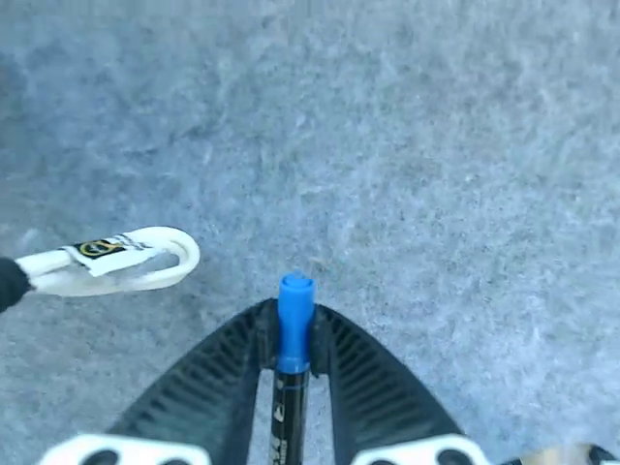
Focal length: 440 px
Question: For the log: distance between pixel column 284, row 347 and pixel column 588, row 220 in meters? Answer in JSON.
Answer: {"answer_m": 0.163}

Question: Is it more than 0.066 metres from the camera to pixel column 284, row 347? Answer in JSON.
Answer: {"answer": true}

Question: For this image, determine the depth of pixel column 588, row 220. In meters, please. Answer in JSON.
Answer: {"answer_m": 0.205}

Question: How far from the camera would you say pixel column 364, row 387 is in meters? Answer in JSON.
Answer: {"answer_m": 0.094}

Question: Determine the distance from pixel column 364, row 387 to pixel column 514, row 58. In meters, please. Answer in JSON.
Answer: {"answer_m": 0.165}

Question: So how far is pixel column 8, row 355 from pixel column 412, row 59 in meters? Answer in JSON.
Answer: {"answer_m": 0.295}

